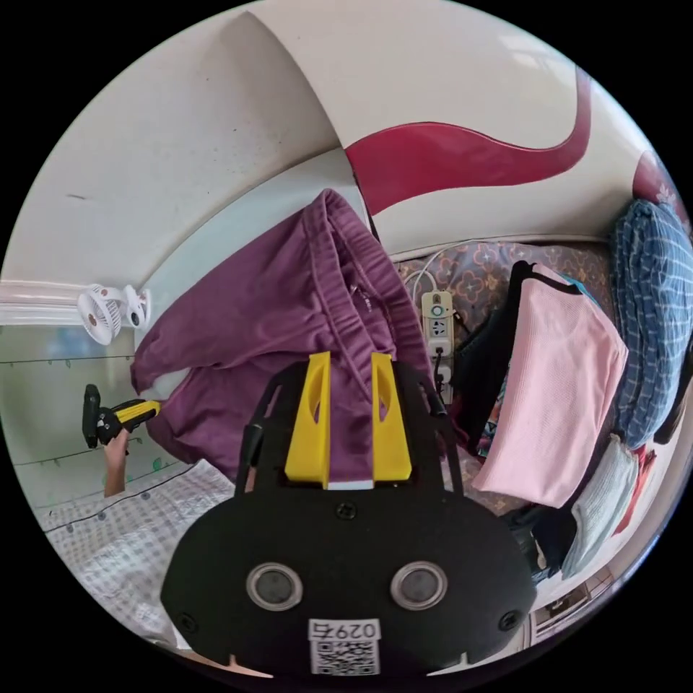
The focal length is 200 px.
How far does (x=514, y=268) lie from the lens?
0.335 m

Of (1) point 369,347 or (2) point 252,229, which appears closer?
(1) point 369,347

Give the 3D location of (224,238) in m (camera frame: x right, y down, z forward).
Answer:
(-0.272, -0.254, 0.365)

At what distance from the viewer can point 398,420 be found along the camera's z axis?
75mm

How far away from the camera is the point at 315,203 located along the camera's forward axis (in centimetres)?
25.6

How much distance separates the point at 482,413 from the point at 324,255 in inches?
13.88

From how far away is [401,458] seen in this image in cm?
6.2

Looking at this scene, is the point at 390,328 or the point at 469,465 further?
the point at 469,465

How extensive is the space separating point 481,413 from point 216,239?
2.154 feet

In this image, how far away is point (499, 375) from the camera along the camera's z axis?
28.7 centimetres

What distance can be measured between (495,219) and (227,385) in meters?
0.697

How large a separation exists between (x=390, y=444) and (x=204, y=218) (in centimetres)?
62.2

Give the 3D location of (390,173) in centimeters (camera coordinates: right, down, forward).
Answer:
(6.9, -27.1, 23.3)

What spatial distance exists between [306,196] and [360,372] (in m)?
0.316

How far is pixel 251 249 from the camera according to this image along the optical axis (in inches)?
12.50

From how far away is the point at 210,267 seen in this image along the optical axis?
1.262ft

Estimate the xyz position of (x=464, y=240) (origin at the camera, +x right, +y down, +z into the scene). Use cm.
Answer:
(30.7, -28.6, 41.9)

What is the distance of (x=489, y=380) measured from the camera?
310 mm

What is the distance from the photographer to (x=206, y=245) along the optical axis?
0.389 m

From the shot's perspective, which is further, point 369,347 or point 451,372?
point 451,372

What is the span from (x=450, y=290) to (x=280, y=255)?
0.388m
